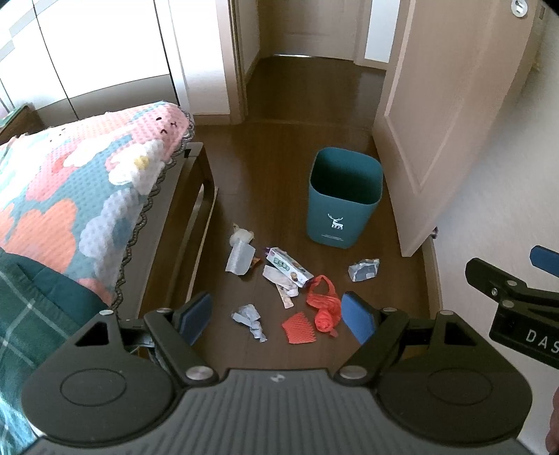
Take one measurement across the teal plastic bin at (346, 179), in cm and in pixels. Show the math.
Actual span: about 34.0 cm
Edges: (333, 246), (352, 151)
Span in the image = sqrt((352 - 333)^2 + (246 - 151)^2) = 97 px
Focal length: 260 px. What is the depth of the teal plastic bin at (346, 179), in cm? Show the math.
Distance from the camera = focal length * actual span / span in the image = 260 * 34.0 / 97 = 91.1 cm
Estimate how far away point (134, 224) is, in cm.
53.0
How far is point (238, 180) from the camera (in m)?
1.145
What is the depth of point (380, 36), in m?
1.620
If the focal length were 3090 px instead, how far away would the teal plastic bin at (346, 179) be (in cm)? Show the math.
Distance from the camera = focal length * actual span / span in the image = 3090 * 34.0 / 97 = 1083.1 cm
